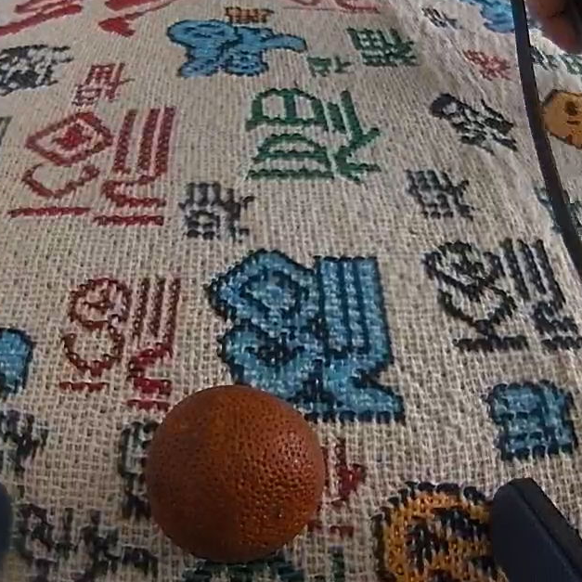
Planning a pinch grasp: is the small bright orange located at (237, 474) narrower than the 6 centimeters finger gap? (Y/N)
Y
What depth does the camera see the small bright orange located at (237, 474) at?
approx. 9.0 centimeters
